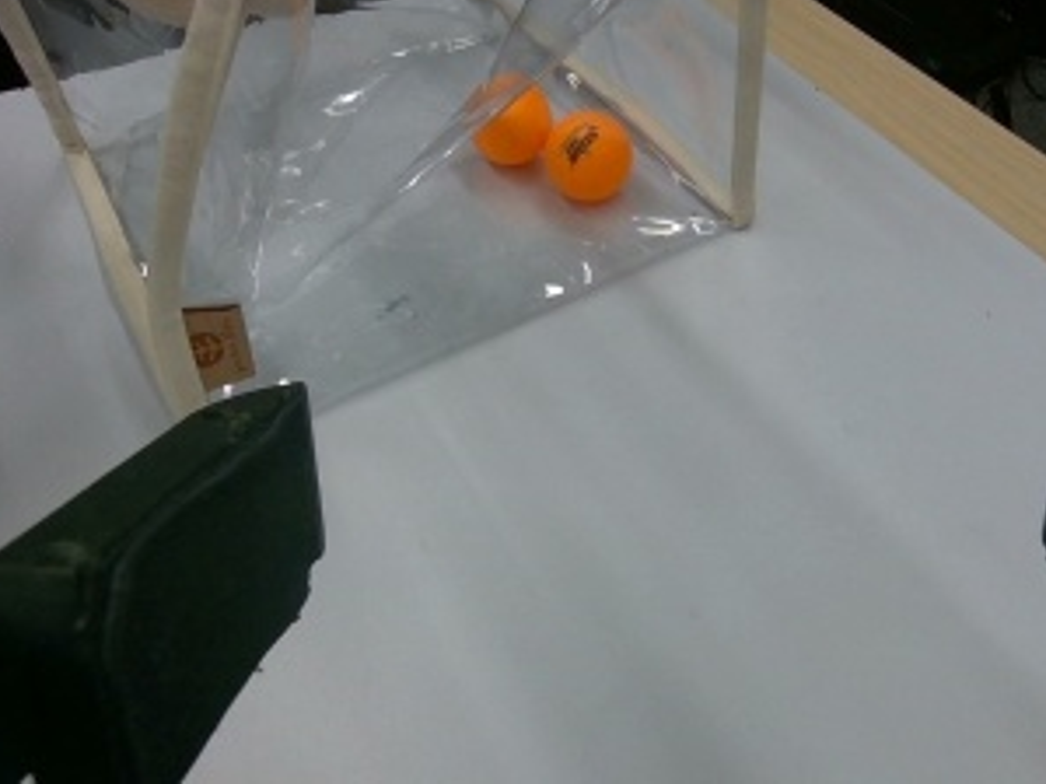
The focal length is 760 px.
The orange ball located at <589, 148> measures 4 cm across.
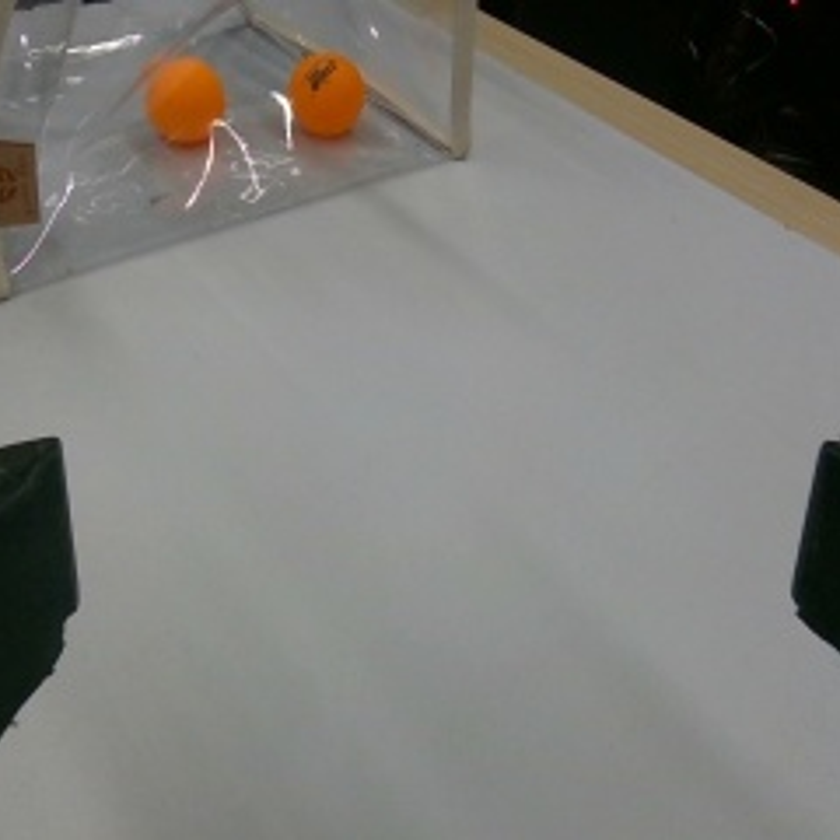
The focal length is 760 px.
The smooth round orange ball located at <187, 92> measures 4 cm across.
